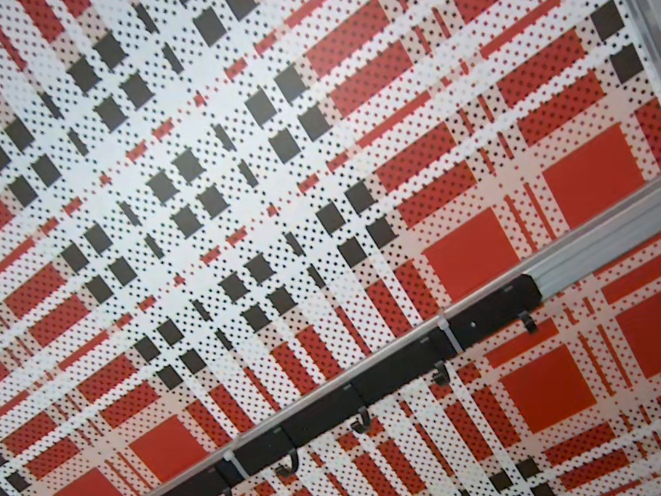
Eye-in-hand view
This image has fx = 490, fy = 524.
(1) How far into the scene is point <374, 54>, counting from the camera?
Solution: 40.1 centimetres
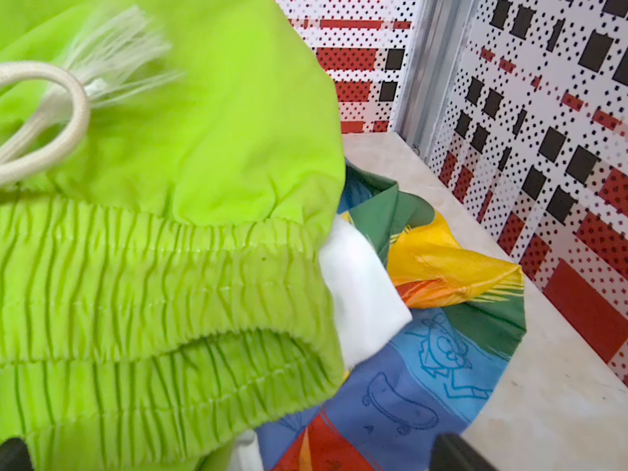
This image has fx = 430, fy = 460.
(2) How far into the scene is point <407, 150>, counting from the camera?
Solution: 47.2 centimetres
